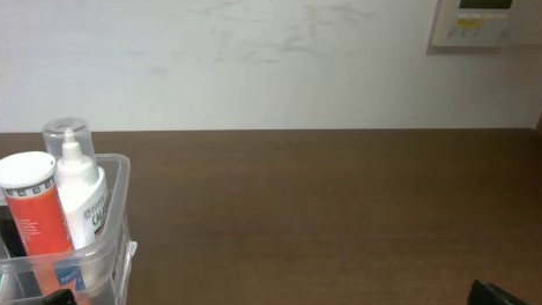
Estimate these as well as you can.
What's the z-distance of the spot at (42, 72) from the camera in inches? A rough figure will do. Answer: The camera is 22 in from the spot at (42, 72).
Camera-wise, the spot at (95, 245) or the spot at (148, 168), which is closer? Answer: It looks like the spot at (95, 245) is nearer.
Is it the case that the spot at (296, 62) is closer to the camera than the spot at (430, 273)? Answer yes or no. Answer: No.
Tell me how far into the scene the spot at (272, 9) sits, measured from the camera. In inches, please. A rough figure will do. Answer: The spot at (272, 9) sits about 22 in away.
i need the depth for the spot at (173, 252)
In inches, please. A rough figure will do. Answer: Somewhere near 14 in.
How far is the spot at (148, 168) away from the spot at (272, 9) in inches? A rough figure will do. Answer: Roughly 11 in.
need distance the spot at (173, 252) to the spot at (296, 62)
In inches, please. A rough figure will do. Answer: Straight line: 14 in.
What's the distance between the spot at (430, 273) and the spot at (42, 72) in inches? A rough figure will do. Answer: roughly 23 in
